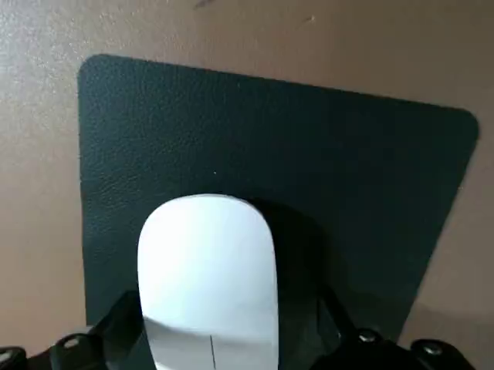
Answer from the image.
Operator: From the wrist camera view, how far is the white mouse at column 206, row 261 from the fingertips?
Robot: The gap is 2.0 in.
